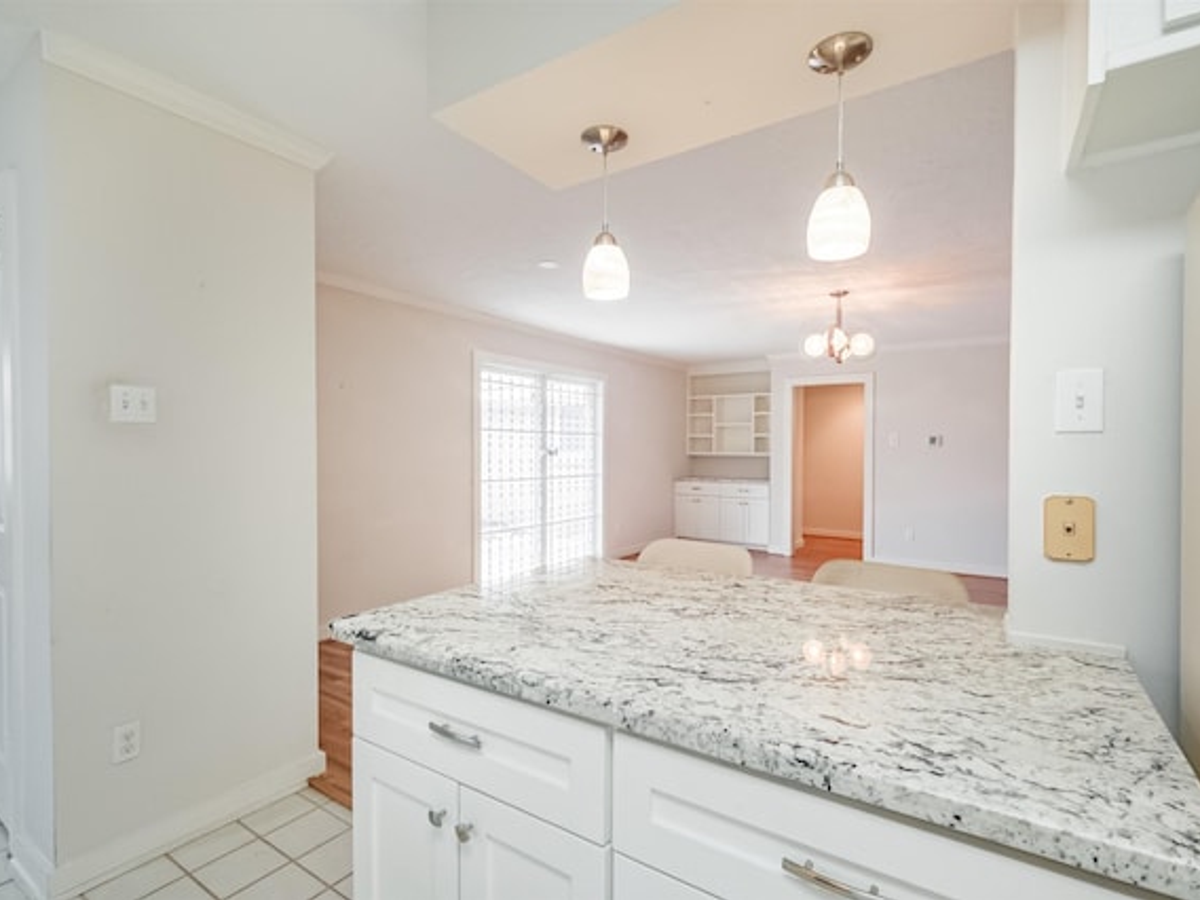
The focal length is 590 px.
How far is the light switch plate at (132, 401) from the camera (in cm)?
169.2
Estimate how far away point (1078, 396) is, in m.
1.075
